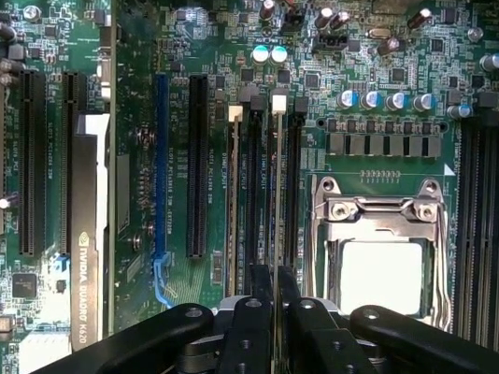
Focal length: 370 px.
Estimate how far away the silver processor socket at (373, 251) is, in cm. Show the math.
True span ≈ 7.3 cm
Edge pixels: (309, 251), (446, 253)
Span in pixels = √((446 − 309)² + (253 − 251)²) = 137 px
Depth = focal length × true span ÷ span in pixels = 370 × 7.3 ÷ 137 = 19.7 cm
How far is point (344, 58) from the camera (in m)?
0.191
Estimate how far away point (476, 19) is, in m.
0.194
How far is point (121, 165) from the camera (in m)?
0.124
